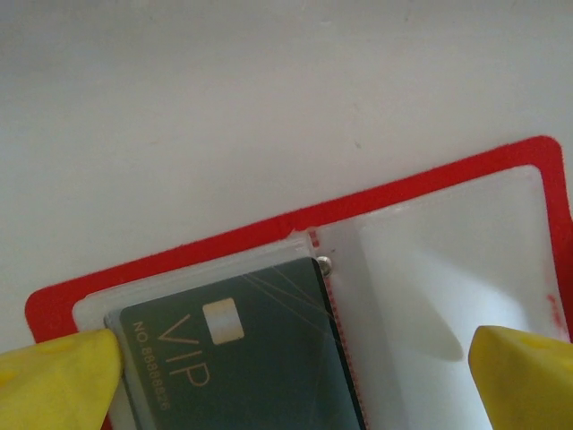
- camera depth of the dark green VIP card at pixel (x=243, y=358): 9.3 centimetres
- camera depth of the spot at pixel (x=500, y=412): 8.1 centimetres
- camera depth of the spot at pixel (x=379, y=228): 10.1 centimetres
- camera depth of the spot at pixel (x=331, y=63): 9.7 centimetres
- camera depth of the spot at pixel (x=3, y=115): 8.9 centimetres
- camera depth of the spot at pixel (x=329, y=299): 10.1 centimetres
